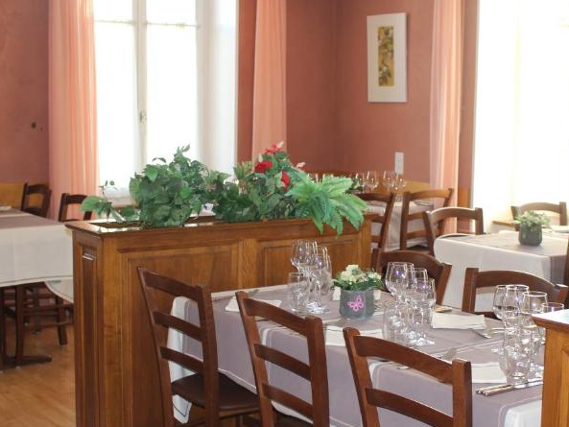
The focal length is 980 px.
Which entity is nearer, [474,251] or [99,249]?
[99,249]

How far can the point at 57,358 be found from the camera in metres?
6.18

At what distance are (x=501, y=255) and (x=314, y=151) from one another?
138 inches

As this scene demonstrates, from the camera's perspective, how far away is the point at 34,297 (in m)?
6.67

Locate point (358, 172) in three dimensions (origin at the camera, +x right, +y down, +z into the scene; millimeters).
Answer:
(639, -357, 8476)

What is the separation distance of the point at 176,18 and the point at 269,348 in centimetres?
552

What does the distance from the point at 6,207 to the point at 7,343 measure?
2.98 feet

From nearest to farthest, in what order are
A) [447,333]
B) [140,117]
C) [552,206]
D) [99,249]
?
[447,333] → [99,249] → [552,206] → [140,117]

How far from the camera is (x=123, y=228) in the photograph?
4.04 metres

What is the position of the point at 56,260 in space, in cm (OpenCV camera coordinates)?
(-134, 28, 587)

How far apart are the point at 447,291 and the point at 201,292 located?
2594 mm

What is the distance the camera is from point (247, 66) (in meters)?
8.14

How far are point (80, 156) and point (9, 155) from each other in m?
0.49

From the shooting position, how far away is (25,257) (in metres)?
5.77

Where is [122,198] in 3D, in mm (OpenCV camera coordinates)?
(-1281, -121, 7881)

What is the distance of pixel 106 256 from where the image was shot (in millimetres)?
3931

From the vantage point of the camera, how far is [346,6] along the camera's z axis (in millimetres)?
8481

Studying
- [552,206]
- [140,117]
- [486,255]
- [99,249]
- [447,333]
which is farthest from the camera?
[140,117]

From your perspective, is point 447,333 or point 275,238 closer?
point 447,333

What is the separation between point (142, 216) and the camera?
13.4ft

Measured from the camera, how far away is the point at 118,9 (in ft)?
25.9

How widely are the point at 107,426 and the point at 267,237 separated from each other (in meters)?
1.03

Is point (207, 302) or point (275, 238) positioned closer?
point (207, 302)
